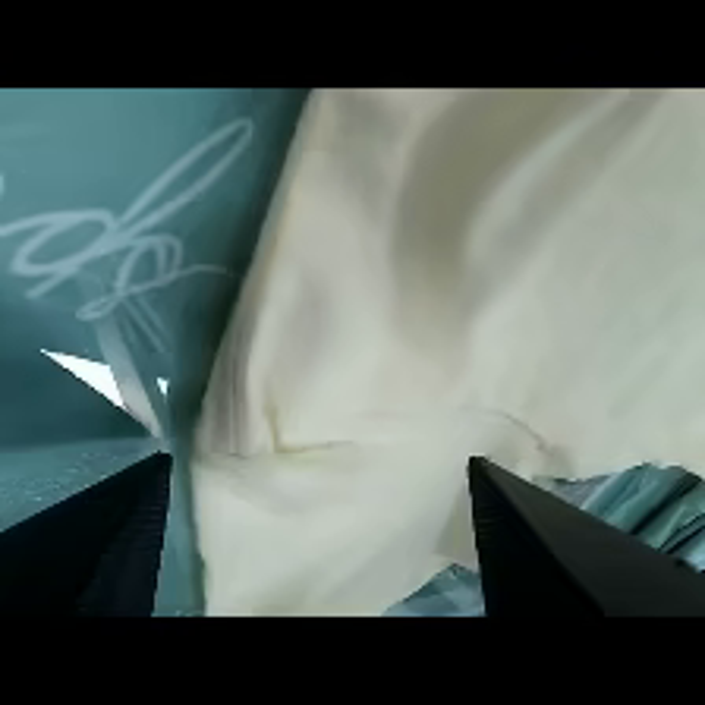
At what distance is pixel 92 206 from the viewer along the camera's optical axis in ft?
0.441

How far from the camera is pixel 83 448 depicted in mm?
172

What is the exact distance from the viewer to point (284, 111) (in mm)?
148

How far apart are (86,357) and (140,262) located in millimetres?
24

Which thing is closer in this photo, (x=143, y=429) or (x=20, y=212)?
(x=20, y=212)

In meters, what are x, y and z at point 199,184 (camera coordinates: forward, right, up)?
(0.146, -0.025, 0.035)

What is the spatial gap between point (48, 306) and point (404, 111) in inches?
3.44

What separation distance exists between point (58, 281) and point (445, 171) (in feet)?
0.332

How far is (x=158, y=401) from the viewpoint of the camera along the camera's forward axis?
17.8cm

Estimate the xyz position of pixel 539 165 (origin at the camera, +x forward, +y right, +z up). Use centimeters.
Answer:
(21.5, 6.0, 5.7)

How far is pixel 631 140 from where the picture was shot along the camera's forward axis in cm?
23.7

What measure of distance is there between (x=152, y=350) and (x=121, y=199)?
40 mm

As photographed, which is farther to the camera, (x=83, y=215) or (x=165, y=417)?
(x=165, y=417)

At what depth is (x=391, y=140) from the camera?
17.2 centimetres

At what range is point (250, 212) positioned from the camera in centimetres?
15.9

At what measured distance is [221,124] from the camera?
0.141 metres

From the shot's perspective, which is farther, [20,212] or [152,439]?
[152,439]

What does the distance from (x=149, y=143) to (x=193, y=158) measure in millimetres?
10

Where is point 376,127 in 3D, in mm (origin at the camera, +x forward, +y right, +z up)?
(167, 10, 52)

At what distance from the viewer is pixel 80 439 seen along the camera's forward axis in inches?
6.66
